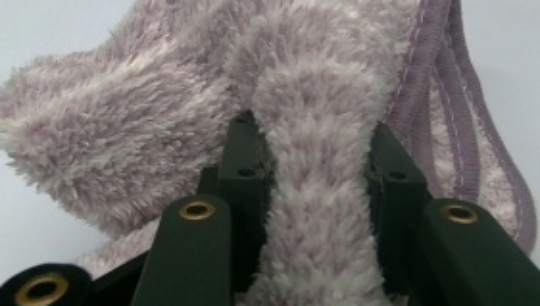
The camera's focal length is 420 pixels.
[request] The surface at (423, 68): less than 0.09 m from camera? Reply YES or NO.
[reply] NO
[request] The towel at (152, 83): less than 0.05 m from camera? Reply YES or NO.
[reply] NO
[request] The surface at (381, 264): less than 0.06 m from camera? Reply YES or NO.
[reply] NO
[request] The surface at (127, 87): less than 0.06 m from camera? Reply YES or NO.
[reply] NO
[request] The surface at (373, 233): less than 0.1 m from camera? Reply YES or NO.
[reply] YES
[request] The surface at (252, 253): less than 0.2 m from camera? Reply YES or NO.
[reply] YES
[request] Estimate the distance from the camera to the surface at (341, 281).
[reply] 0.081 m
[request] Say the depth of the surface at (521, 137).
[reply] 0.169 m
